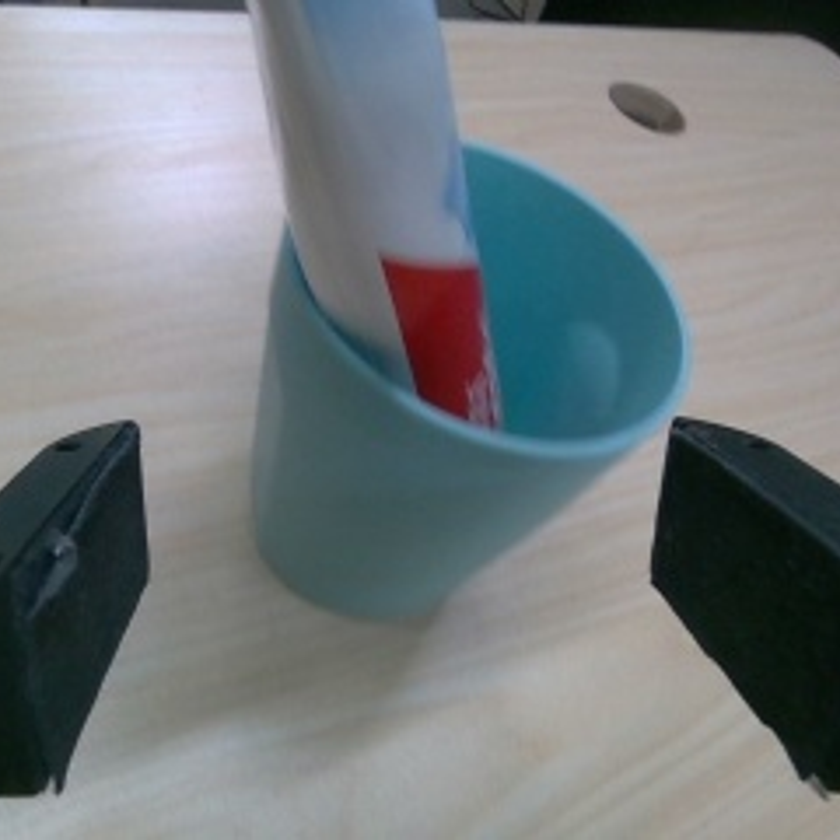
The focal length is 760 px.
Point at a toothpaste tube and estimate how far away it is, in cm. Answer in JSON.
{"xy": [351, 57], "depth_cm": 8.8}
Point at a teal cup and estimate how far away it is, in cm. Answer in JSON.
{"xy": [397, 495], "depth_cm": 14.8}
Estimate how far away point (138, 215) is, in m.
0.279
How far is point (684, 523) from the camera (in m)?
0.094
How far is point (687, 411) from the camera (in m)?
0.296
